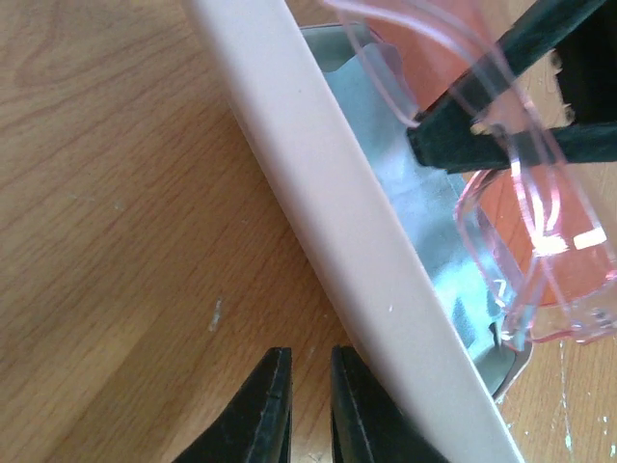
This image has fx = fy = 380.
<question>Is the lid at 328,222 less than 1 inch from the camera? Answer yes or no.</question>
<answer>no</answer>
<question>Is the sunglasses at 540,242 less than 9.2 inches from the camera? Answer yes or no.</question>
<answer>yes</answer>
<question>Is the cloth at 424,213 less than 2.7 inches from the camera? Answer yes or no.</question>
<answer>no</answer>
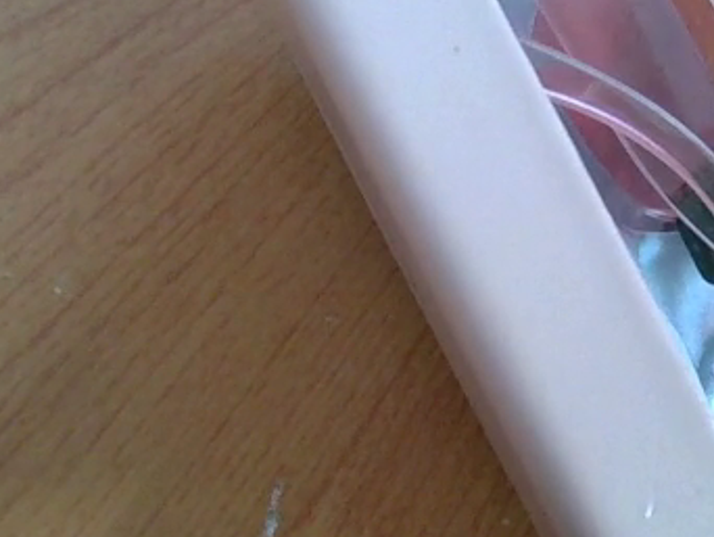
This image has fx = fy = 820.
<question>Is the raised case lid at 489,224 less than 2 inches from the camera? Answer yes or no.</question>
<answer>no</answer>
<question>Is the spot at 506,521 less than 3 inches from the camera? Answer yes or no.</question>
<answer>no</answer>
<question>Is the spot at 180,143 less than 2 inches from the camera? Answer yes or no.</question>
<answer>no</answer>
